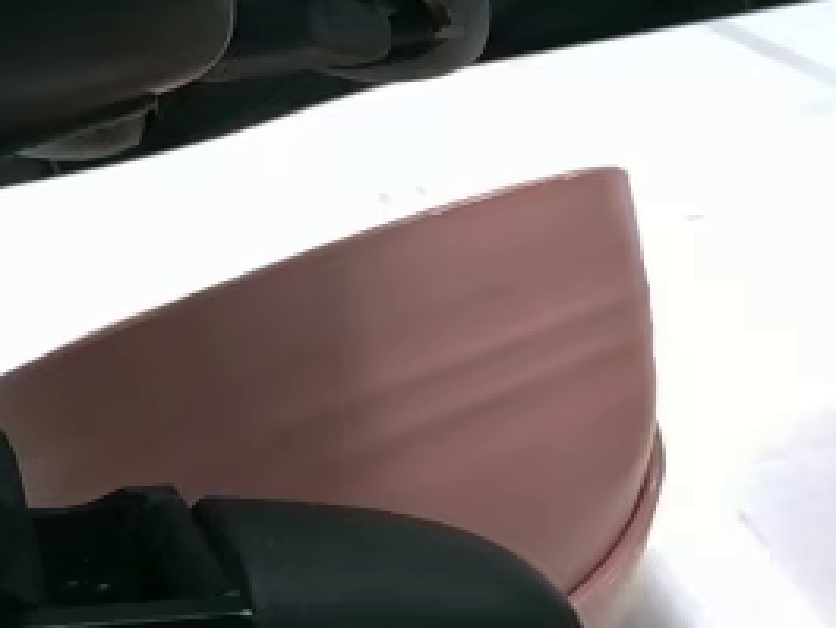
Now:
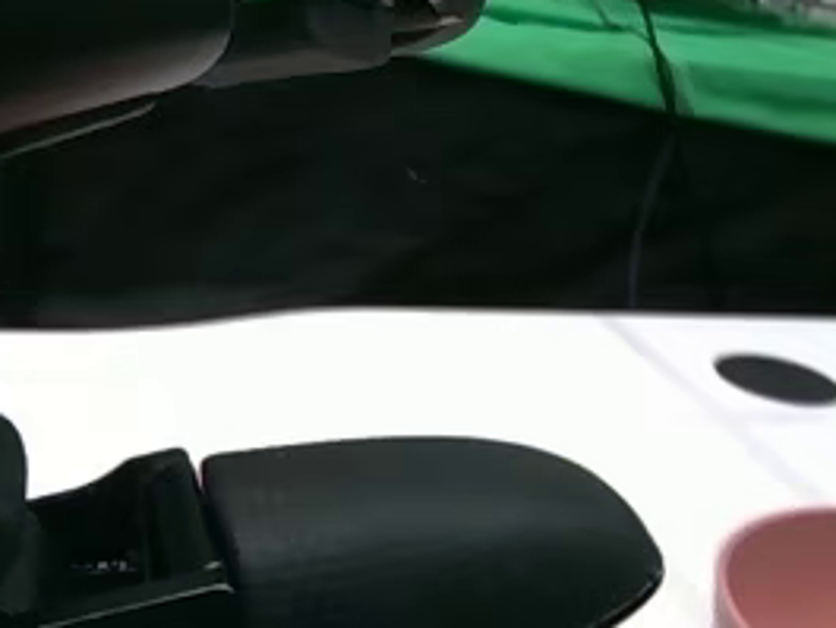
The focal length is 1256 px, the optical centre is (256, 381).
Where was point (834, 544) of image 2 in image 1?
out of view
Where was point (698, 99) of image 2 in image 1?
out of view
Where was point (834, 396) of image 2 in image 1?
out of view
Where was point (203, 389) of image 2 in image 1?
[257, 194]
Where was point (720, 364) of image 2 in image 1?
out of view
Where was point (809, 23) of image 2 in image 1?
out of view
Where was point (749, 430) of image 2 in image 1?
out of view
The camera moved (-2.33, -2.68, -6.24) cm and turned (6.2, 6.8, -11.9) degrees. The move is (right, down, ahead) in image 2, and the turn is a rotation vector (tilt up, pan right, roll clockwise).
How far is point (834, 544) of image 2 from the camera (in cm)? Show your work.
In image 1: out of view, so can't triangulate
Estimated depth ~ 35.8 cm
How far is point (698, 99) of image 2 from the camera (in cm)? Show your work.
In image 1: out of view, so can't triangulate
Estimated depth ~ 94.6 cm
